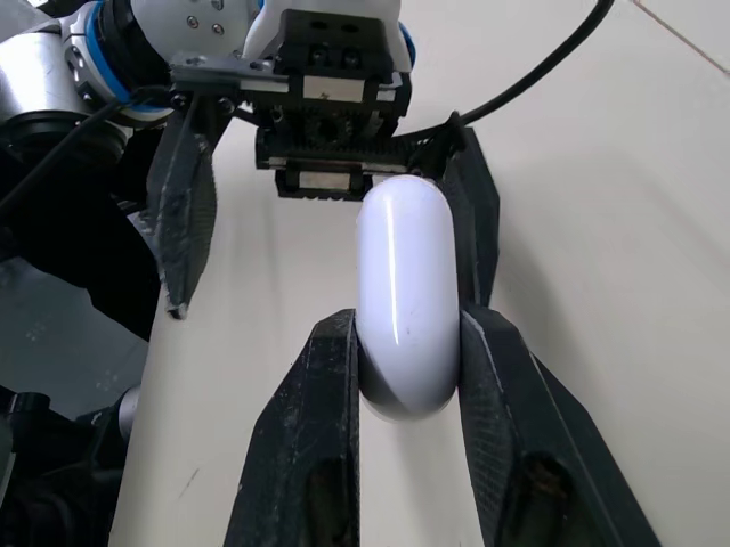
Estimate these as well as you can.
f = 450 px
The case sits 8.4 cm from the camera.
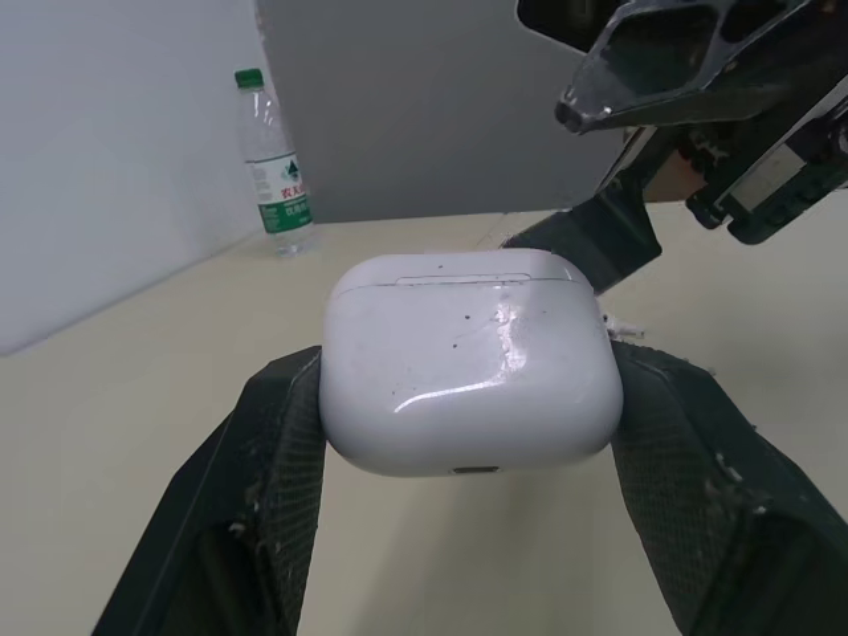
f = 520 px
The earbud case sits 8.6 cm from the camera.
